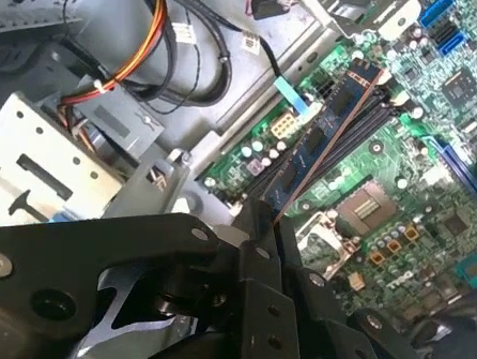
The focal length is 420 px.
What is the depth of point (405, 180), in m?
0.350
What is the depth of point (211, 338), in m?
0.085
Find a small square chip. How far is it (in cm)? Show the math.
Position in the image: (460, 88)
Opposite edges: (451, 76), (470, 100)
Size in pixels = √((470 − 451)² + (100 − 76)²) = 31 px
Physical size ≈ 2.3 cm
Depth = focal length × physical size ÷ size in pixels = 420 × 2.3 ÷ 31 = 31.2 cm
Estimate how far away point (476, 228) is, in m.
0.374
